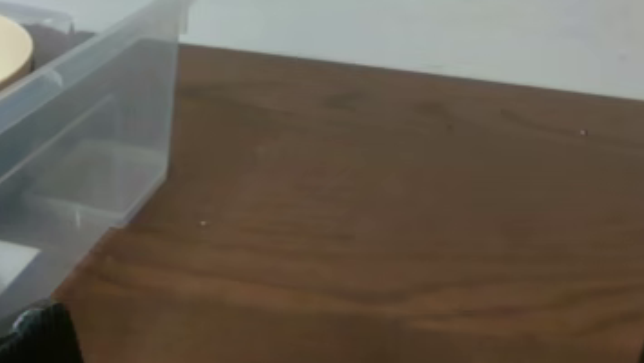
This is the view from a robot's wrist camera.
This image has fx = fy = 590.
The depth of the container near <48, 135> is 0.26 m.
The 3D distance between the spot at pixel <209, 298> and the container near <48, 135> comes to 0.12 m.
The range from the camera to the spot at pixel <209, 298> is 0.33 m.
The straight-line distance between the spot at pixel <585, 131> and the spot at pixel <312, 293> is 0.34 m.
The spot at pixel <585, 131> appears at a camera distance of 0.54 m.
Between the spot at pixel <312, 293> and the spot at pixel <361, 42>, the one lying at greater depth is the spot at pixel <361, 42>.
